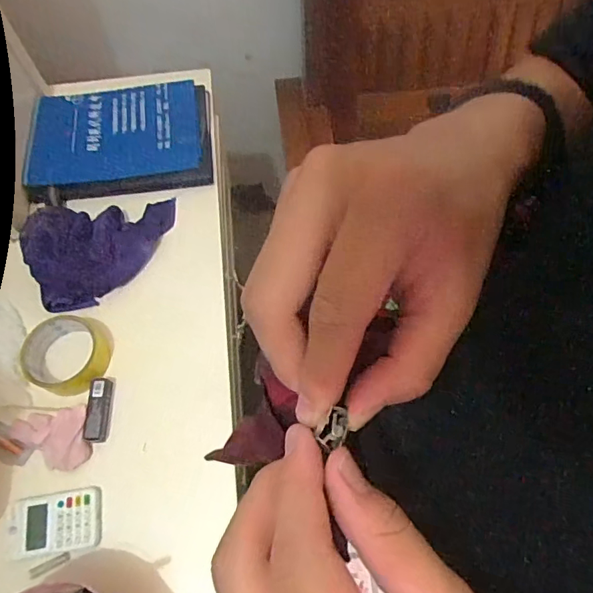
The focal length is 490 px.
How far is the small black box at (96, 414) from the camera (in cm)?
53.4
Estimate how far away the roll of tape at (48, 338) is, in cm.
55.3
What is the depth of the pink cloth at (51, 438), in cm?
52.3
